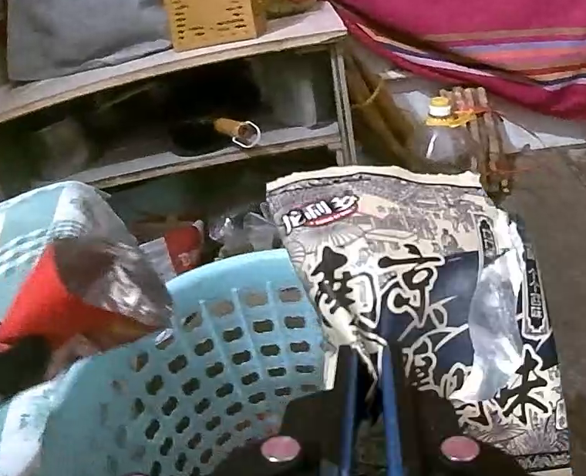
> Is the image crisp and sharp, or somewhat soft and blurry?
The image is somewhat soft and blurry, especially around the red item at the left.
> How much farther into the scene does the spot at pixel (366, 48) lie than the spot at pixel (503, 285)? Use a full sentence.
The extra depth of the spot at pixel (366, 48) over the spot at pixel (503, 285) is 0.96 m.
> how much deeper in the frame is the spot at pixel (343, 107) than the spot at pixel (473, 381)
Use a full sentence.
The distance from the camera to the spot at pixel (343, 107) exceeds that to the spot at pixel (473, 381) by 0.66 m.
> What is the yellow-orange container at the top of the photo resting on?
The top of the wooden shelf
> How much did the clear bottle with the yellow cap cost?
The photo can't show what the bottle cost, so I can't tell.
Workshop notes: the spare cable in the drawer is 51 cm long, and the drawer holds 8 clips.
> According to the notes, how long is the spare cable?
51 cm
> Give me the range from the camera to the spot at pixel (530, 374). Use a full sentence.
The spot at pixel (530, 374) lies at roughly 0.12 m from the camera.
